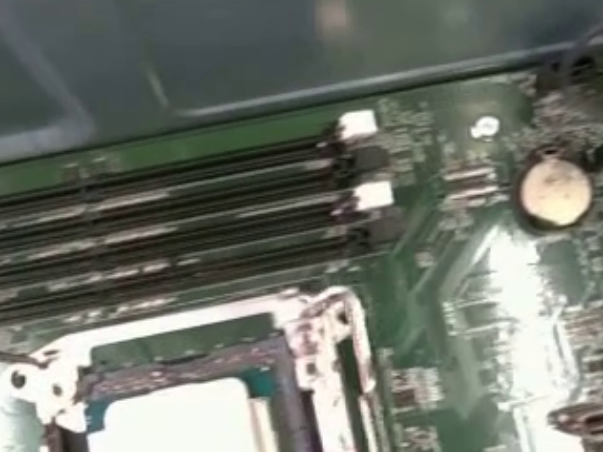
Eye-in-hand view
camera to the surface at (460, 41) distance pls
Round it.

roughly 8 inches

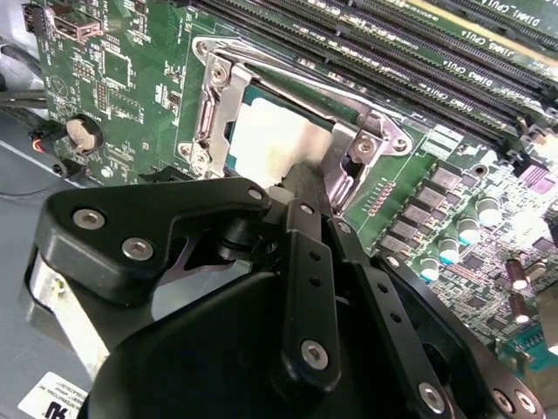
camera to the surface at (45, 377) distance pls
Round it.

roughly 6 inches

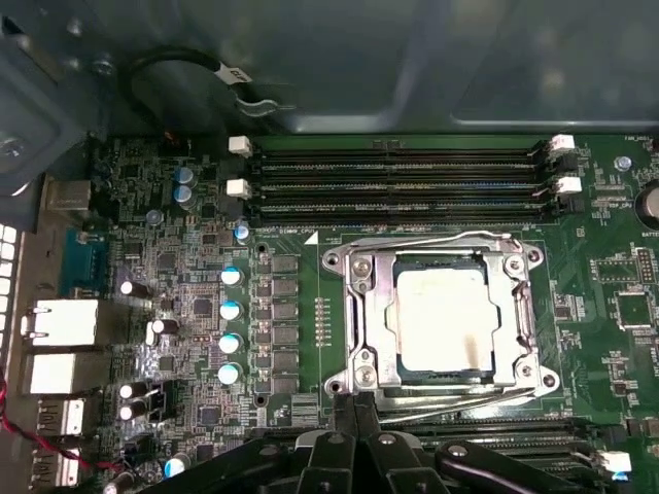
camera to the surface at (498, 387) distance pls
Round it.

roughly 7 inches

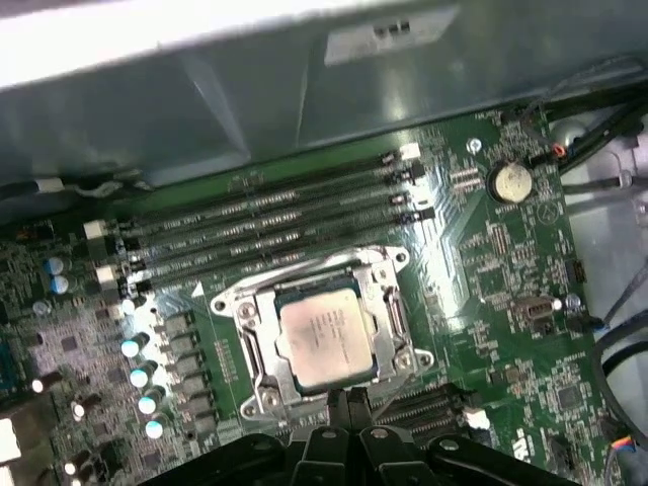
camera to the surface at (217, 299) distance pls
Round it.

roughly 8 inches

